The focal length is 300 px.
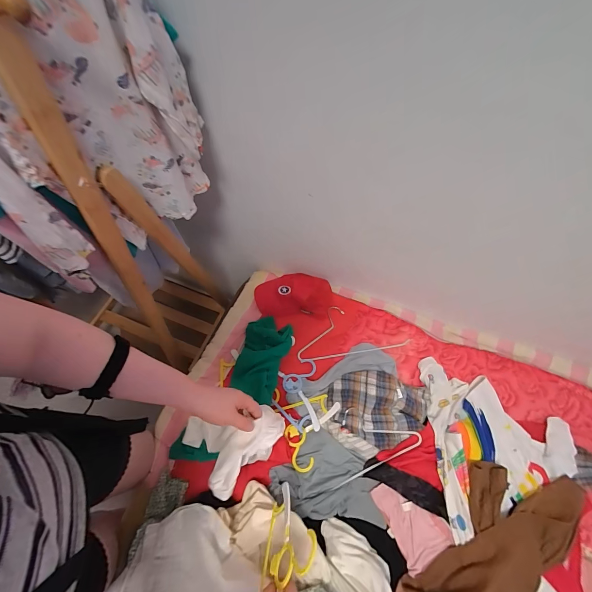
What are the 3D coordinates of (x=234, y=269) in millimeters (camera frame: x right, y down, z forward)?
(-248, -107, 1199)

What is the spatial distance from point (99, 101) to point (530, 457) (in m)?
1.166

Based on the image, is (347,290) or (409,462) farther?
(347,290)

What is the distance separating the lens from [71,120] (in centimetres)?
41.2

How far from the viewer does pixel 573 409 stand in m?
0.845

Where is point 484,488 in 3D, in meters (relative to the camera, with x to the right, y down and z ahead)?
(0.442, 0.451, 0.696)

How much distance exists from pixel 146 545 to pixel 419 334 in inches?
33.88

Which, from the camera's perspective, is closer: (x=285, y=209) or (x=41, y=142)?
(x=41, y=142)

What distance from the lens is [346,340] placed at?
936mm

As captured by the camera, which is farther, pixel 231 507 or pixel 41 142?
pixel 231 507

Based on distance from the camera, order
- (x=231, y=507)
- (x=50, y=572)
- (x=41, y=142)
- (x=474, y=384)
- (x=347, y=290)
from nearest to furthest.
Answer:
(x=50, y=572)
(x=41, y=142)
(x=231, y=507)
(x=474, y=384)
(x=347, y=290)

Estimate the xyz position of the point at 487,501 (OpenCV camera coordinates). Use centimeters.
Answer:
(43.9, 46.9, 67.9)

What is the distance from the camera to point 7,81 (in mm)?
333

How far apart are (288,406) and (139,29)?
820 mm

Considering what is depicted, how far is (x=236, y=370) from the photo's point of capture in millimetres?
813

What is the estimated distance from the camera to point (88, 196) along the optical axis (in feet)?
1.523

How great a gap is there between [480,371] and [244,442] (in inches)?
29.26

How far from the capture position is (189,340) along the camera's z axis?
1278 millimetres

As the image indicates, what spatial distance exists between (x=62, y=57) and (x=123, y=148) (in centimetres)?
13.2

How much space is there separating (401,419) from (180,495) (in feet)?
1.930

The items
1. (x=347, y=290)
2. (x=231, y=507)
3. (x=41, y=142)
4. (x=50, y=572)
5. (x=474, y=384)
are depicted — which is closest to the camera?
(x=50, y=572)

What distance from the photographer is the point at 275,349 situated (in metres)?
0.808

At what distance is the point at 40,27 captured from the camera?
34.0cm
